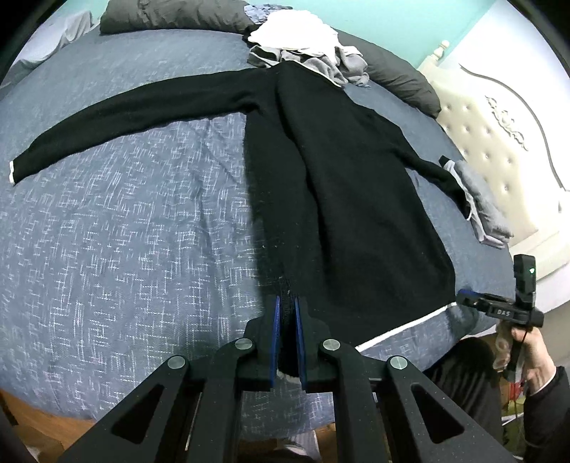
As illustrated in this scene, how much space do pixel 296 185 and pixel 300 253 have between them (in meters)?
0.087

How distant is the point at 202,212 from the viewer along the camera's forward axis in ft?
0.724

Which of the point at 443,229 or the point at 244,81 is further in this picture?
the point at 443,229

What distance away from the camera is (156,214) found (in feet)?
0.641

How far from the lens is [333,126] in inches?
14.56

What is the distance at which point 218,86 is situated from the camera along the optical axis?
0.297 meters

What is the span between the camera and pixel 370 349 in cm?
21.8

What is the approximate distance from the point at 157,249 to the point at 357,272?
211 millimetres

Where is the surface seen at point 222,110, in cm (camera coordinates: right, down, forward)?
(-10.0, -20.9, 28.9)

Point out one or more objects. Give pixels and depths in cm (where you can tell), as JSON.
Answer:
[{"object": "black long-sleeved sweater", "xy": [350, 186], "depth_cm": 30.3}, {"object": "blue patterned bed cover", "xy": [124, 232], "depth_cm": 17.2}, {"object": "white tufted headboard", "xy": [498, 124]}]

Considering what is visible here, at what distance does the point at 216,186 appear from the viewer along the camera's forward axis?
0.246m

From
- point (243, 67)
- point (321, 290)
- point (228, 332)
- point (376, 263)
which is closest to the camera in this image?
point (228, 332)

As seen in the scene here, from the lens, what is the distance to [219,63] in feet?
1.221

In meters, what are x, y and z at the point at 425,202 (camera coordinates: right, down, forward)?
(0.334, -0.097, 0.445)

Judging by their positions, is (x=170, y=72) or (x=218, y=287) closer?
(x=218, y=287)

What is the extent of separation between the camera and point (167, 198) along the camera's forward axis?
209 mm

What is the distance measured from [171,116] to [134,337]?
11.19 inches

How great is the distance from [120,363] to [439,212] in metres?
0.653
